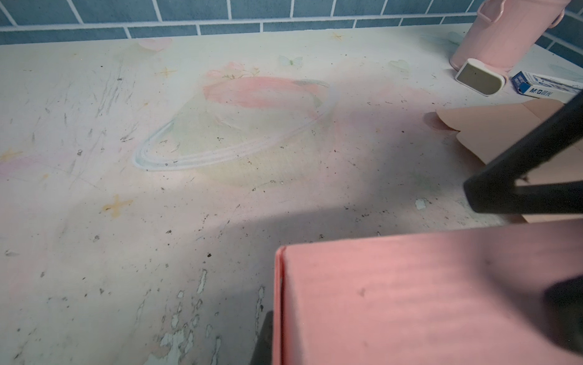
What's the depth to the pink pencil cup at column 507, row 32? No need to be exact. Say it as you would aloud. Three hundred forty-nine millimetres
Let me know the depth of the surface at column 299, row 125. No need to be exact. Say it as you would aloud. Two hundred seventy-five millimetres
Estimate how far from the lens the surface at column 34, row 152 is. No need to be exact. Say it as you would aloud. Two hundred nine millimetres
checking depth order, the surface at column 135, row 81 or the surface at column 245, row 207 nearer the camera? The surface at column 245, row 207
Could you check which is nearer to the camera, the surface at column 483, row 113 or the surface at column 208, row 302? The surface at column 208, row 302
